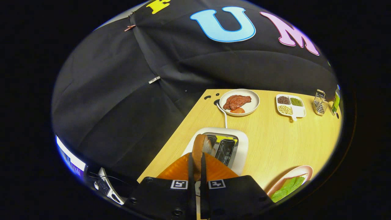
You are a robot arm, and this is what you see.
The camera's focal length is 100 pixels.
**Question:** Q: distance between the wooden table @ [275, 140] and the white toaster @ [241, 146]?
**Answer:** 22.7 cm

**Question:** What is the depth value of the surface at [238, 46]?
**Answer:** 36.6 cm

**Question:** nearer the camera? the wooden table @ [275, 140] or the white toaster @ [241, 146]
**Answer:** the white toaster

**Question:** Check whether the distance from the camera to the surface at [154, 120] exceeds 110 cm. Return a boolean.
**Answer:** false

